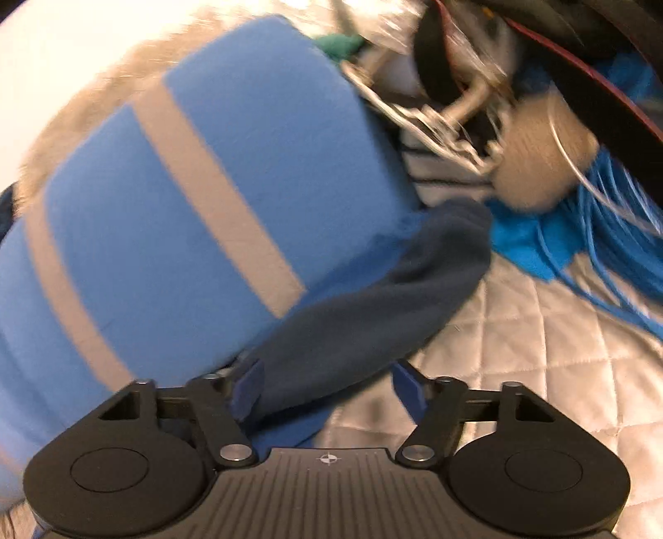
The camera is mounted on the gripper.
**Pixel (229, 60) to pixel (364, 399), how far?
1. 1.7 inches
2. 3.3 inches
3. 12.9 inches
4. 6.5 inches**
3.

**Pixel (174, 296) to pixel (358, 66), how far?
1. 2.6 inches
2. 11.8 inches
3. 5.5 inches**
2.

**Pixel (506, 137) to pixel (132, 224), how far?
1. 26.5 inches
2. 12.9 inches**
2.

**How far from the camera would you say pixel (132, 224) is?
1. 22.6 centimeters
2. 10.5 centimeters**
1.

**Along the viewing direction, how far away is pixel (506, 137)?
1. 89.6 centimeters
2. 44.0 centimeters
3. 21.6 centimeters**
3.

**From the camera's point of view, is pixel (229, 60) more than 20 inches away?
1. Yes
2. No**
2.

